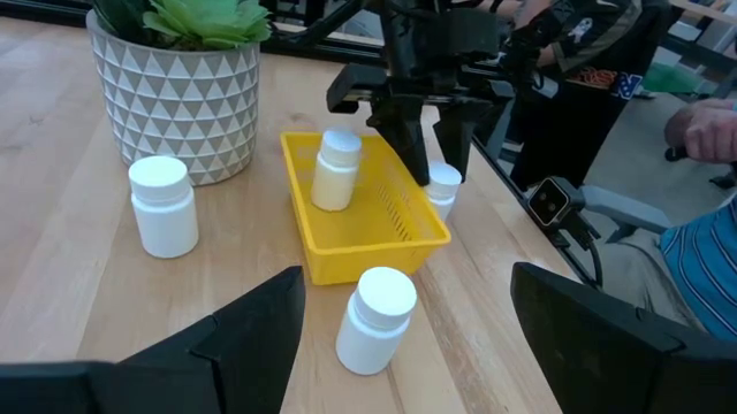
The gripper is over the white bottle at x=162, y=197 and must go to the stored bottle at x=339, y=155. Which way across the image should it move, left or right? Answer: right
With image x growing to the right, if the target is the white bottle at x=162, y=197 and the gripper is at the stored bottle at x=339, y=155, is the error (target x minus gripper x) positive or negative? Answer: negative
